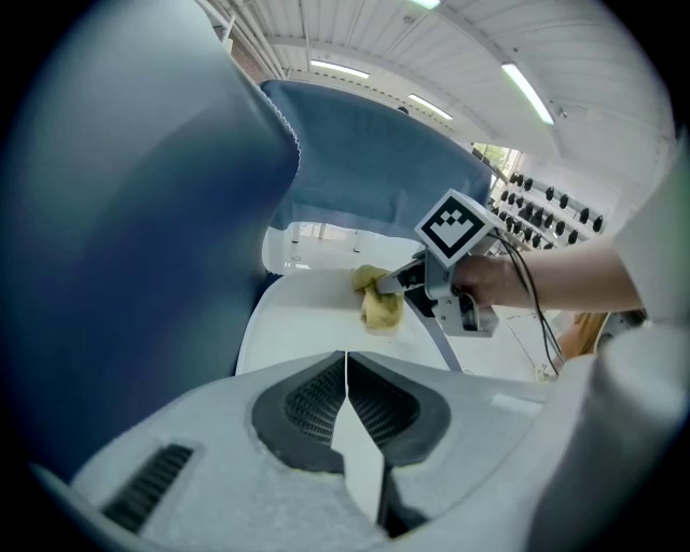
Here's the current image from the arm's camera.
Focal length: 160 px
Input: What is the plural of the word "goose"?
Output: Geese
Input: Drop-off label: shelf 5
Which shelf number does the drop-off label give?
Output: Shelf 5
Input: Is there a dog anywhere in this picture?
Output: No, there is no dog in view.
Input: What's the distance to point (312, 125) from the camera position?
Output: About 24.9 cm
Input: What's the front-to-back distance from the point at (308, 318) to point (490, 198), relative to the camera?
Output: About 12.3 cm
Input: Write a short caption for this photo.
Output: A hand-held gripper with a black-and-white marker holds a yellowish cloth against a white surface.
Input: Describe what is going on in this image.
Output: In a bright room with ceiling lights, a person's arm guides a gripper holding a yellow cloth on a white surface, with large blue panels nearby and another gripper's jaws in the foreground.
